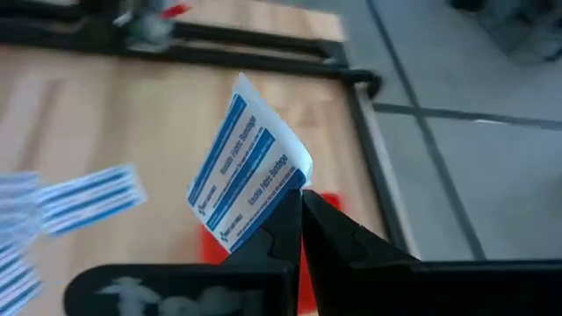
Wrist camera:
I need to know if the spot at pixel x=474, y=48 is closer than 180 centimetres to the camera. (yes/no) no
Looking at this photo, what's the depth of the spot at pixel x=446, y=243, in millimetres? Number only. 1426
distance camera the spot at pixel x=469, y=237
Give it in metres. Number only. 1.482
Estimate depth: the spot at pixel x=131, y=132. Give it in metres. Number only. 0.354
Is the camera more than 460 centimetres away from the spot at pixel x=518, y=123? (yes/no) no
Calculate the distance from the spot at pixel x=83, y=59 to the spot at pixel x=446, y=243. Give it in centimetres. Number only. 162.6
